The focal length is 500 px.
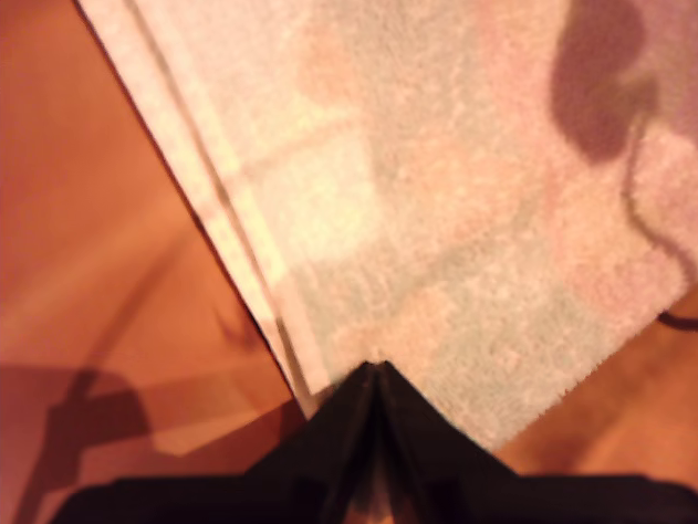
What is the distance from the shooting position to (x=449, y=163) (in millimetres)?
137

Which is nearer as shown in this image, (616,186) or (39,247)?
(39,247)

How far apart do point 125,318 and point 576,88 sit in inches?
5.45

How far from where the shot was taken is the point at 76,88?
11.6 cm

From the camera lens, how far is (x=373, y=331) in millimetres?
129

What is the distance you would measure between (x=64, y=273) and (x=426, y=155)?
9.2 centimetres

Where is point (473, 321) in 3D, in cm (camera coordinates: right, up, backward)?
(3.4, -1.6, -13.6)

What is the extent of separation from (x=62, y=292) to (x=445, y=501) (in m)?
0.09

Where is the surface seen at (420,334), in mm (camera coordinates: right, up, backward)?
(19, -19, -132)

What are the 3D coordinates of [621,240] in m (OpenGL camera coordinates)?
(0.082, 0.007, -0.150)

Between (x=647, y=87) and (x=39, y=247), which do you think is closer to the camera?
(x=39, y=247)

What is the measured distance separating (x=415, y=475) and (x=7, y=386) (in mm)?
89

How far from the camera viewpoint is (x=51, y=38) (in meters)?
0.12

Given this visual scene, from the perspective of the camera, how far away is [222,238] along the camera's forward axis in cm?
12.1

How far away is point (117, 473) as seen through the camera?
113mm

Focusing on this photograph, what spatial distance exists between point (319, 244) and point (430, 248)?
3.1cm

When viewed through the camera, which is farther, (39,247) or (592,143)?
(592,143)

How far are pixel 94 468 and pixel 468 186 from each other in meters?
0.11

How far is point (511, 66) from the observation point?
0.471 ft

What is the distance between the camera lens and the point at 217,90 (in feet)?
0.40

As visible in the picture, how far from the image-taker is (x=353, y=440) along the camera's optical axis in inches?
3.63
